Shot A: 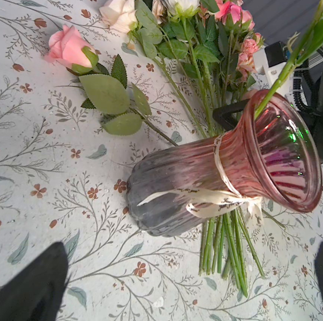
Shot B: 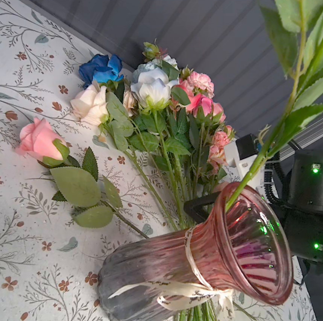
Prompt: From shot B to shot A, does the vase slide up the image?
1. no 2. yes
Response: 2. yes

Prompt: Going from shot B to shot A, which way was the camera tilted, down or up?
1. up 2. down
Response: 2. down

